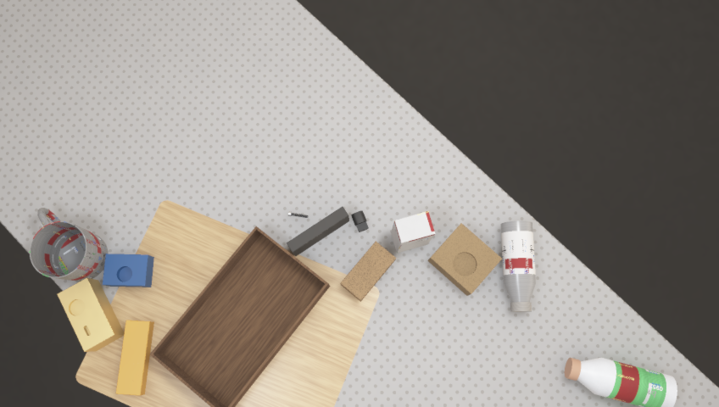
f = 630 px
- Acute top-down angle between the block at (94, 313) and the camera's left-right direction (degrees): 60°
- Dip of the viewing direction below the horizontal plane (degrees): 78°
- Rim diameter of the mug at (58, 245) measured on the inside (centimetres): 7.8 centimeters
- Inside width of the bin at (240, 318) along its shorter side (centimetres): 12.9 centimeters
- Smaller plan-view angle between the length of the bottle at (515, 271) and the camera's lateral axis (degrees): 90°
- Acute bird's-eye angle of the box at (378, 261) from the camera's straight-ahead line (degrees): 40°
